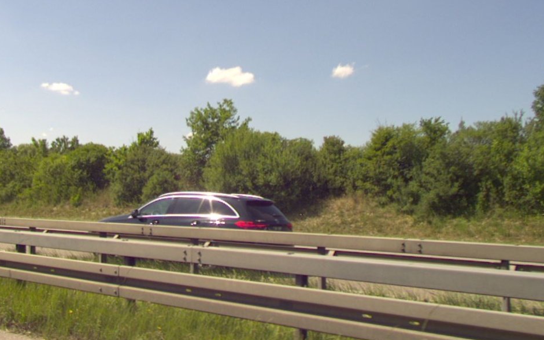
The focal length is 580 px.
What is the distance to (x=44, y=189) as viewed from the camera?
163 feet

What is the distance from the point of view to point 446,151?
31847 mm

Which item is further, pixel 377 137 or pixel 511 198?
pixel 377 137

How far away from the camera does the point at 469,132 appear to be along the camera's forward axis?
3221cm

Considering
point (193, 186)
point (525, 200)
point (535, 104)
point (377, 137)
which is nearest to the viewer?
point (525, 200)

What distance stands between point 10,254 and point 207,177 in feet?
88.3

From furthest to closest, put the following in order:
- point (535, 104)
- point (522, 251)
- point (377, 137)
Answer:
point (377, 137) > point (535, 104) > point (522, 251)

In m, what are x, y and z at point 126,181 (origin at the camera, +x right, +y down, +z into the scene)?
(-11.35, 0.87, 43.73)

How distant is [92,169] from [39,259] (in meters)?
39.7

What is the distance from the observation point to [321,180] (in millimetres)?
36218

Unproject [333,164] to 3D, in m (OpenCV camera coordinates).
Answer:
(3.70, -0.33, 36.94)

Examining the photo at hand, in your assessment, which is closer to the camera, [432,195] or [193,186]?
[432,195]

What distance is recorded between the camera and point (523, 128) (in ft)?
101

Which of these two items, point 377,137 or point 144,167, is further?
point 144,167

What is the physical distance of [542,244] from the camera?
588cm

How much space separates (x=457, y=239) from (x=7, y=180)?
5648 cm

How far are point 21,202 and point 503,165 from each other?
40.9 meters

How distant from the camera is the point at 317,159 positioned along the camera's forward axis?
3793 cm

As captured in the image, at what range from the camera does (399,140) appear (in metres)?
34.0

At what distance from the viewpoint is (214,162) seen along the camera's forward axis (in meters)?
37.7

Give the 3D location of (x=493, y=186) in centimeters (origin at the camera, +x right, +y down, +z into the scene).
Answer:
(1078, 79, 3065)

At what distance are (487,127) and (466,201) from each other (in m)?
4.22

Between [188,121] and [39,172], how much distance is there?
20.8 metres
